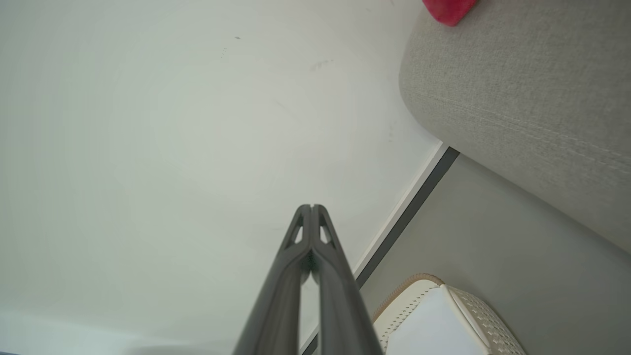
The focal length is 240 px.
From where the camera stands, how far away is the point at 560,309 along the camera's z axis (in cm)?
35.3

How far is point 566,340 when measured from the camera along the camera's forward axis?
0.332 metres

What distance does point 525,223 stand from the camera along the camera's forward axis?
44.1 cm

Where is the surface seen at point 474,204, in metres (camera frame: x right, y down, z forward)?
(0.382, 0.019, 0.553)

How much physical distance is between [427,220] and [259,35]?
61.4cm

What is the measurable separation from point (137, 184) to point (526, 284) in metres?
0.842

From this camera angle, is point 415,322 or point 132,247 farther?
point 132,247

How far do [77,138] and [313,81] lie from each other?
52.6 cm

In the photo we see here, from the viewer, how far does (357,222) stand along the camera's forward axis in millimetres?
697

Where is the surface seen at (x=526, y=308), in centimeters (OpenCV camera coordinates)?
(37.7, 19.8, 39.8)

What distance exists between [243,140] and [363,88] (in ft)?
0.962

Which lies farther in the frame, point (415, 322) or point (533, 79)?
point (415, 322)

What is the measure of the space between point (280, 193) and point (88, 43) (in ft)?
1.576

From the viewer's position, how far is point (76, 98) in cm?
46.0

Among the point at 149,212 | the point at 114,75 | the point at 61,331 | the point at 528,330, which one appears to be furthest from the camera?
the point at 61,331

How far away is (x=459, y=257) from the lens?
55.1 cm

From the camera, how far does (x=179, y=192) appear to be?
23.20 inches

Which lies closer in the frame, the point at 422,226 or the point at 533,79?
the point at 533,79

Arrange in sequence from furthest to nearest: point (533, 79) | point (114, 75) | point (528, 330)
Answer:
point (114, 75) > point (528, 330) > point (533, 79)

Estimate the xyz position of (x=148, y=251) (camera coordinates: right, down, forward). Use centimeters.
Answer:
(-46.3, 15.5, 66.1)

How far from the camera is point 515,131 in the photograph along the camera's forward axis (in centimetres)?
19.1

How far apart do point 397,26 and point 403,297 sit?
549 millimetres

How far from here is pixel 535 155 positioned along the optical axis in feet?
0.603
